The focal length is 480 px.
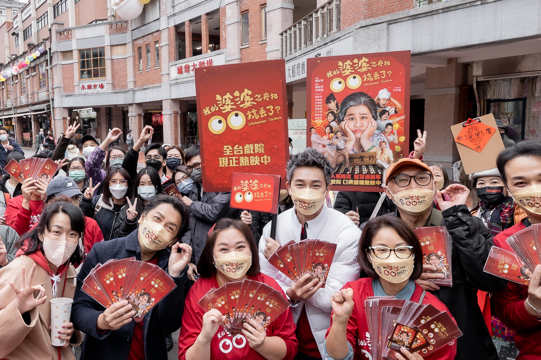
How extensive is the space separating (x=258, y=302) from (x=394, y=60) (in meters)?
2.79

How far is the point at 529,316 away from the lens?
8.01 feet

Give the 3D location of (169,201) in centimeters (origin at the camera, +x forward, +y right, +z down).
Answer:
(293, -64, 13)

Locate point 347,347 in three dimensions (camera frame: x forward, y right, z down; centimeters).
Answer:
(231, 37, 81)

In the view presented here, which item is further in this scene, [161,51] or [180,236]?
[161,51]

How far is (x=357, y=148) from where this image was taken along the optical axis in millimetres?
4341

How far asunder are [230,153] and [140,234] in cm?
172

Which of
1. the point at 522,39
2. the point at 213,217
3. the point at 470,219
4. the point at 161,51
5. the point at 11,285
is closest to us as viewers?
the point at 11,285

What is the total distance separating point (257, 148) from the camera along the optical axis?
4398 mm

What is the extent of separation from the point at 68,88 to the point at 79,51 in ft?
8.97

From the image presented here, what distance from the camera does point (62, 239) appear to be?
273 cm

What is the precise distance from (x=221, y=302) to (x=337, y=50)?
10667 mm

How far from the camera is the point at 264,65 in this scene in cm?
434

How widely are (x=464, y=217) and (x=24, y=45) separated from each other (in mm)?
53357

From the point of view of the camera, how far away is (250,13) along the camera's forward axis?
21335 millimetres

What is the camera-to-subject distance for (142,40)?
30268 millimetres

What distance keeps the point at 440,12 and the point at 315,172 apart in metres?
7.82

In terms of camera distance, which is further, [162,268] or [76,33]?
[76,33]

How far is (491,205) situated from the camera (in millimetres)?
4335

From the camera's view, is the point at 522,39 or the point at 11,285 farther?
the point at 522,39

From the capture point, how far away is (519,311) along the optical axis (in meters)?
2.48

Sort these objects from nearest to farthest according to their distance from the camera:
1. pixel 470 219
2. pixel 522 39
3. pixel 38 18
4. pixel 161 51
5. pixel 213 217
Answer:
pixel 470 219 → pixel 213 217 → pixel 522 39 → pixel 161 51 → pixel 38 18

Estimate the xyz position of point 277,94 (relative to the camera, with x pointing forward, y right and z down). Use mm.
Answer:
(4368, 39, -744)
